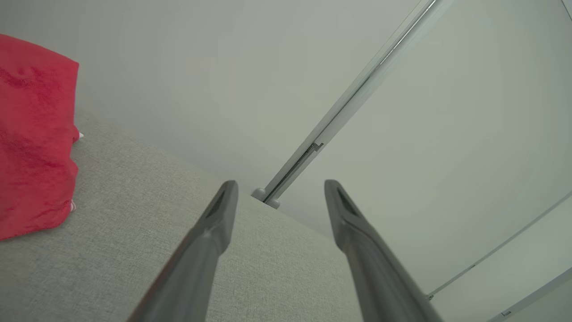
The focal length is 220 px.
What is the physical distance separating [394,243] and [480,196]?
0.392m

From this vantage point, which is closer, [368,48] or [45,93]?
[45,93]

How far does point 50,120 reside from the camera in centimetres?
17.7

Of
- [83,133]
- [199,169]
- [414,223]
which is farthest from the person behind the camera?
[414,223]

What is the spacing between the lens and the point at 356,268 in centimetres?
7.0

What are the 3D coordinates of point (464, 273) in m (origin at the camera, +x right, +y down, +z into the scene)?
(0.917, 0.529, 1.080)

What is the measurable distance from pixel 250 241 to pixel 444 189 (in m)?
0.838

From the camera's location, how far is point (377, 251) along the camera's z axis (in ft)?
0.222

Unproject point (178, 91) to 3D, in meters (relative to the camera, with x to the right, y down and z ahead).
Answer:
(-0.304, -0.228, 0.618)

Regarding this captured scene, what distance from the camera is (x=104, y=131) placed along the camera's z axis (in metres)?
0.337

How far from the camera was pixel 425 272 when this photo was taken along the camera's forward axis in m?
1.065

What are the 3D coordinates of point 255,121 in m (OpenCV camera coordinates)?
(-0.093, -0.153, 0.678)

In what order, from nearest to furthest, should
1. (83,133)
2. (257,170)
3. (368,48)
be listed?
(83,133)
(368,48)
(257,170)

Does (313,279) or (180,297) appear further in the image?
(313,279)

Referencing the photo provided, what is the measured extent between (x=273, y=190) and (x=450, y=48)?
0.700 meters

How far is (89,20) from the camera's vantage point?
1.702 feet

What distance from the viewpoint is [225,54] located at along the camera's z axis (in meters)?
0.588

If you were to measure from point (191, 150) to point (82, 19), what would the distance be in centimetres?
42.3

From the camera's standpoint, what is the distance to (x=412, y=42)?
0.597 m

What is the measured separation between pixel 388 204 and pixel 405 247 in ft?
0.897

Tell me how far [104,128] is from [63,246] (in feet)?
0.776

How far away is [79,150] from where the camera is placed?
0.270m

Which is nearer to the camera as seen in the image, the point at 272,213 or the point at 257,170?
the point at 272,213
